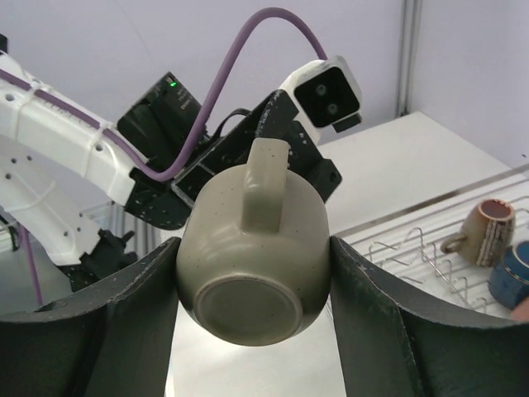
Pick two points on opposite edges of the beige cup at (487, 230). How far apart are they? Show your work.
True size ~ 9.3 cm
Endpoints: (464, 258), (510, 206)
Apparent size = sqrt((510 - 464)**2 + (258 - 206)**2) = 69 px
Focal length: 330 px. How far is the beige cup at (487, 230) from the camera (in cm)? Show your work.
Depth = focal length * true size / apparent size = 330 * 9.3 / 69 = 44.5 cm
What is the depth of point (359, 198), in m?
0.646
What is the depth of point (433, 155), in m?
0.698
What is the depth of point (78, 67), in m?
0.617
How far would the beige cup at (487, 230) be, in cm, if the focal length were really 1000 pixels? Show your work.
Depth = focal length * true size / apparent size = 1000 * 9.3 / 69 = 134.8 cm
